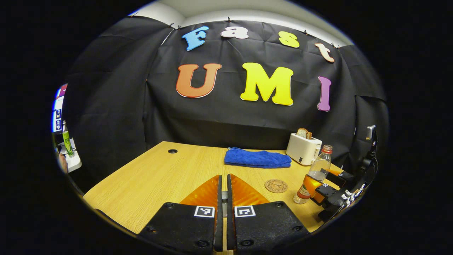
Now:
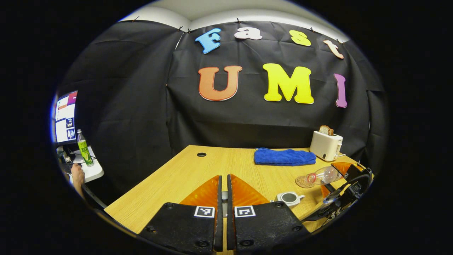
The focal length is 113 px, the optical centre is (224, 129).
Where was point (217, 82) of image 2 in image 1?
[195, 79]
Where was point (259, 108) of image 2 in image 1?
[234, 107]
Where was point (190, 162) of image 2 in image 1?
[161, 158]
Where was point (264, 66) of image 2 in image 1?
[244, 65]
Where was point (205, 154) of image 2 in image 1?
[176, 151]
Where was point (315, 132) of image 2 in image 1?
[292, 135]
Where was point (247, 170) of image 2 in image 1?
[215, 169]
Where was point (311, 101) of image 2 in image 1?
[290, 103]
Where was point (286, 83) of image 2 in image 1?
[264, 83]
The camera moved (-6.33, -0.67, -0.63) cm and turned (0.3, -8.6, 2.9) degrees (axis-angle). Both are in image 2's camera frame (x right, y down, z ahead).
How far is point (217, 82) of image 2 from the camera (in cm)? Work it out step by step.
In image 1: (195, 79)
Lens distortion: too large to triangulate
Depth: about 69.5 cm
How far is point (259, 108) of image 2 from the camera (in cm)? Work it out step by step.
In image 1: (234, 107)
Lens distortion: small
Without the rotation = (234, 107) rotated by (-0.3, 8.6, -2.9) degrees = (250, 106)
Shift in x = 250 - 259 = -9 px, too small to triangulate
Depth: about 65.6 cm
